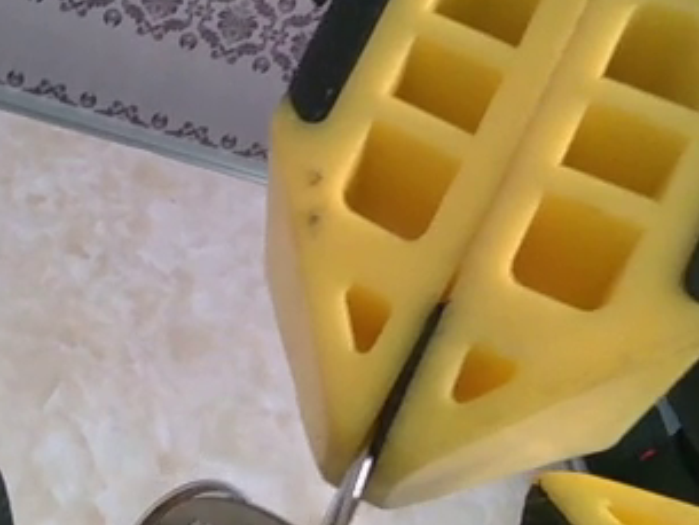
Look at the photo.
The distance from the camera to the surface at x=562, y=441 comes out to 4.0 in.
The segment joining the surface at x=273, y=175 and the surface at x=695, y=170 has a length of 1.7 in.
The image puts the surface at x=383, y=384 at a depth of 3.6 in.
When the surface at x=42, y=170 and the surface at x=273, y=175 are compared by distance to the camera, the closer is the surface at x=273, y=175.
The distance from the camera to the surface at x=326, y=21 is 3.9 in.
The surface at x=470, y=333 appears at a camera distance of 3.6 in.
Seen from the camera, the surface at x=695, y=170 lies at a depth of 3.7 in.
